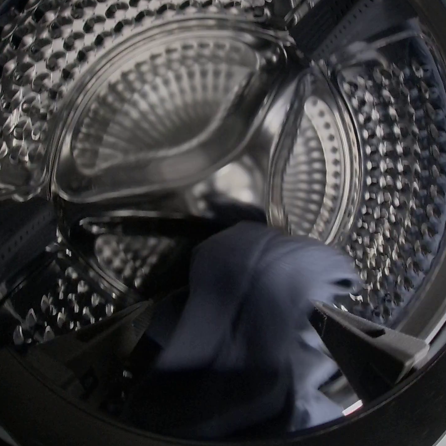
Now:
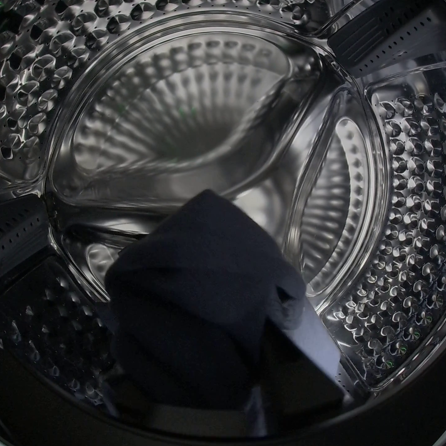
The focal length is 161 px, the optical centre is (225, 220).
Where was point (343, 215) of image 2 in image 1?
[323, 186]
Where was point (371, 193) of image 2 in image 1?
[347, 163]
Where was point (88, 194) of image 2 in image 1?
[89, 190]
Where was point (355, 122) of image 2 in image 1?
[323, 100]
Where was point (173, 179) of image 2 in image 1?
[163, 165]
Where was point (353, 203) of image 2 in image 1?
[332, 175]
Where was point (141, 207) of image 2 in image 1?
[138, 194]
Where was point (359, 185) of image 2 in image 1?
[336, 157]
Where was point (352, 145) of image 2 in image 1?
[324, 122]
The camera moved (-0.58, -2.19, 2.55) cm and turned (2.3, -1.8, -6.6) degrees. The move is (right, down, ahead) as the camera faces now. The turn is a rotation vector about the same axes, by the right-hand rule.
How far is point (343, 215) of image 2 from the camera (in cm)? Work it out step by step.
Match in image 1: (323, 186)
Lens distortion: too large to triangulate
Depth ≈ 23.2 cm
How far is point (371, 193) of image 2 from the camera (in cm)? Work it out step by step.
Match in image 1: (347, 163)
Lens distortion: too large to triangulate
Depth ≈ 21.5 cm
